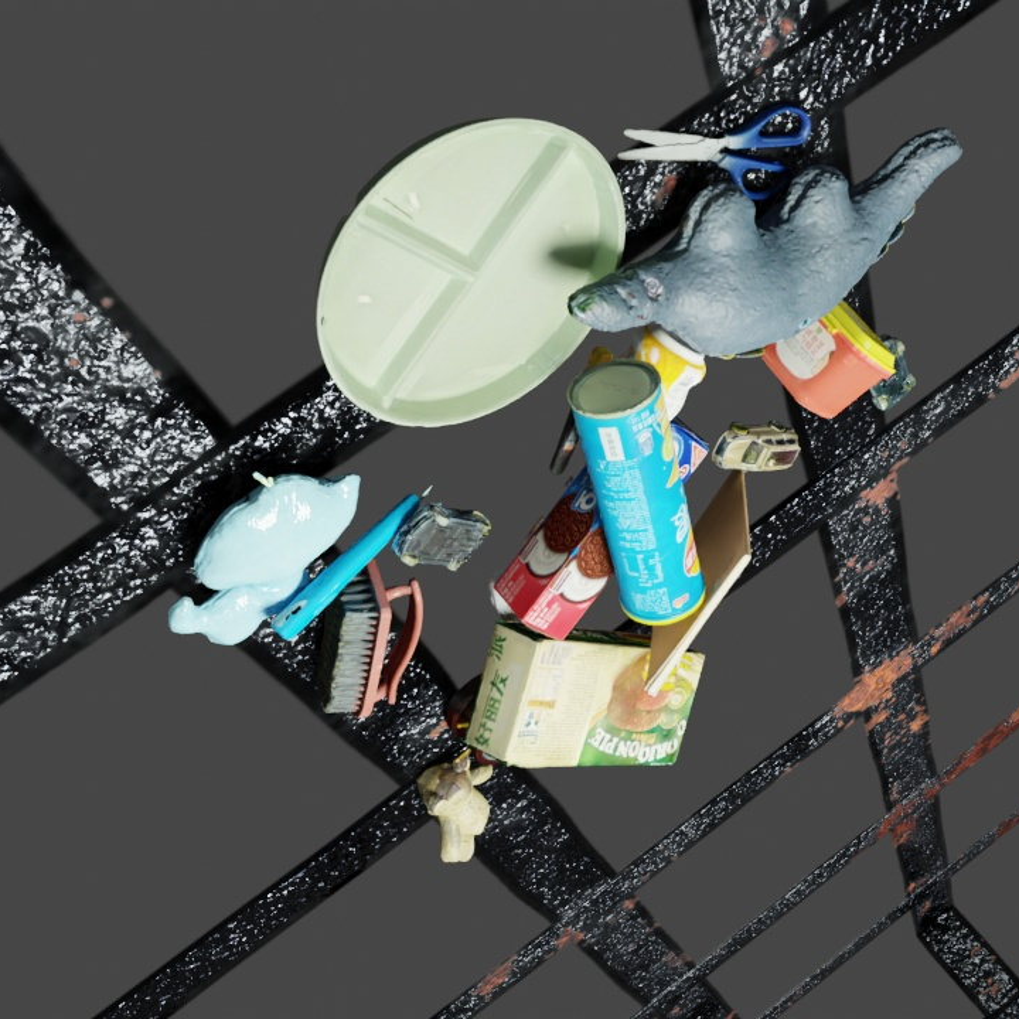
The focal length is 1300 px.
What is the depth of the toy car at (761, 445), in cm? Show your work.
Opposite edges: (712, 448), (801, 448)
Real span ≈ 8.0 cm
Span in the image = 801 - 712 = 89 px
Distance = focal length * real span / span in the image = 1300 * 8.0 / 89 = 116.9 cm
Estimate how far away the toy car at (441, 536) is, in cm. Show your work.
Opposite edges: (395, 536), (487, 535)
Real span ≈ 7.2 cm
Span in the image = sqrt((487 - 395)^2 + (536 - 535)^2) = 92 px
Distance = focal length * real span / span in the image = 1300 * 7.2 / 92 = 101.7 cm
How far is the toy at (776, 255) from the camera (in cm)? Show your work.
Opposite edges: (569, 309), (961, 148)
Real span ≈ 31.5 cm
Span in the image = sqrt((961 - 569)^2 + (309 - 148)^2) = 424 px
Distance = focal length * real span / span in the image = 1300 * 31.5 / 424 = 96.6 cm
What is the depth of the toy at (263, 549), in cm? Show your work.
Opposite edges: (350, 474), (219, 645)
Real span ≈ 14.9 cm
Span in the image = sqrt((350 - 219)^2 + (645 - 474)^2) = 215 px
Distance = focal length * real span / span in the image = 1300 * 14.9 / 215 = 90.1 cm
